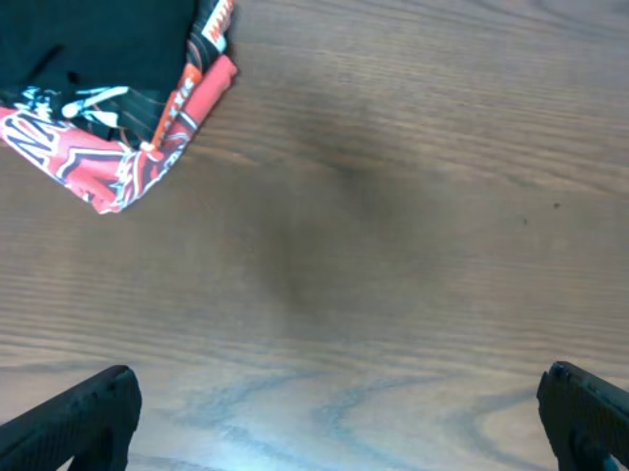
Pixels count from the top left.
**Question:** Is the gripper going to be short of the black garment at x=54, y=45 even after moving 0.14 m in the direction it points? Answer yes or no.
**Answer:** Yes.

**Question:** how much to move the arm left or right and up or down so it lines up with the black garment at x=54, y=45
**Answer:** Left: 0.208 m; up: 0.063 m.

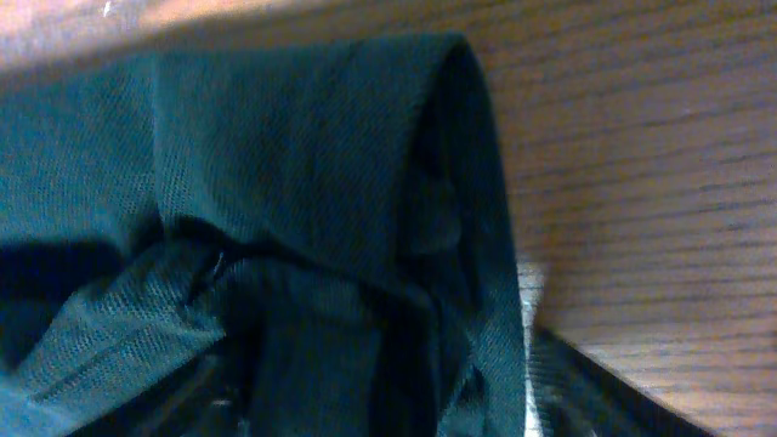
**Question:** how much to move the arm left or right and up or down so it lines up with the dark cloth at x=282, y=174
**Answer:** Left: 0.020 m; up: 0.047 m.

